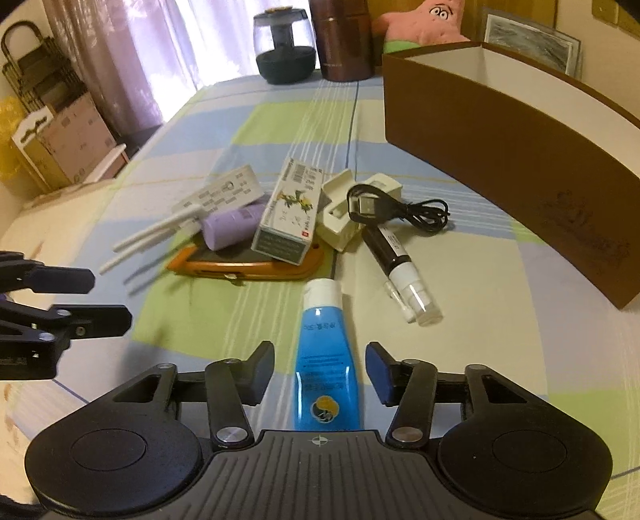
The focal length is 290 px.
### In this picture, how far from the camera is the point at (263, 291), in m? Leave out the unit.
0.244

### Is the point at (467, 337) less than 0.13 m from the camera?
No.

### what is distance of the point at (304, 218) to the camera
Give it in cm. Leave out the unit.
22.3

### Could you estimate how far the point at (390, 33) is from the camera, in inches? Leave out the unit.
15.9

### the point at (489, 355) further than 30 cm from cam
No.

